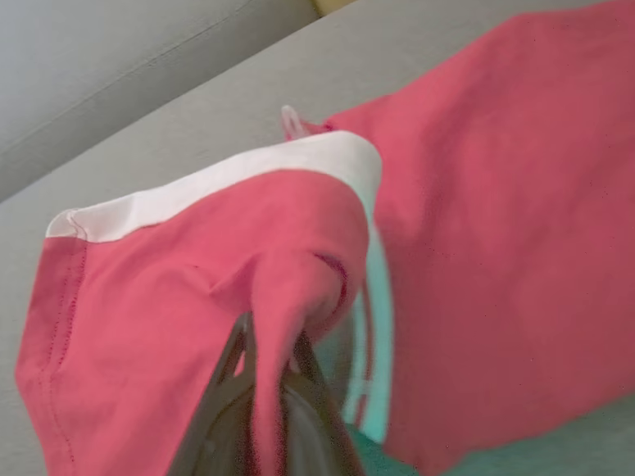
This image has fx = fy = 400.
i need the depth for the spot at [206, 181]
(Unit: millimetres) 151 mm.
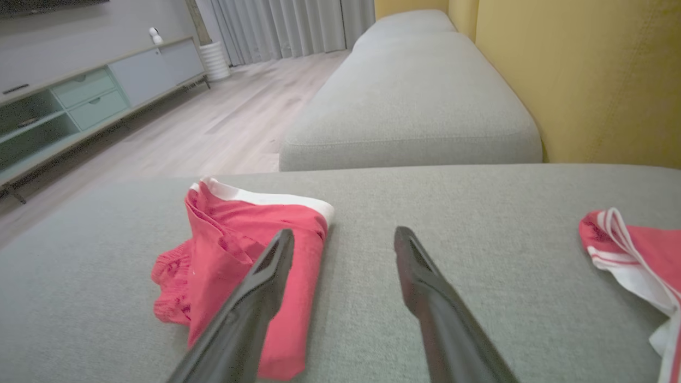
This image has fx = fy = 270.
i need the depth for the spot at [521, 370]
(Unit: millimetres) 159 mm.
